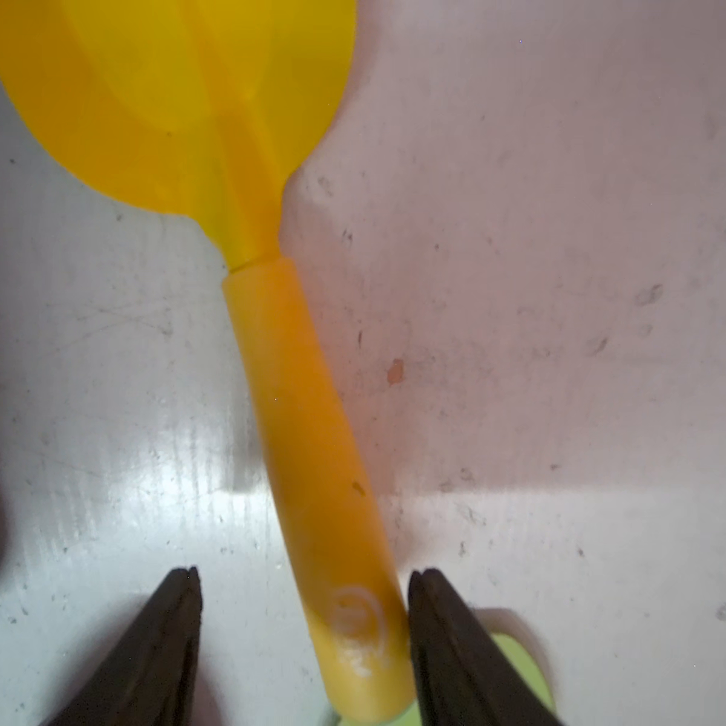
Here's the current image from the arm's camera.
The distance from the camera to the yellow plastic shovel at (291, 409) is 0.087 meters.
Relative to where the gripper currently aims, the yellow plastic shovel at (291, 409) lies 0.005 meters left and 0.041 meters up.
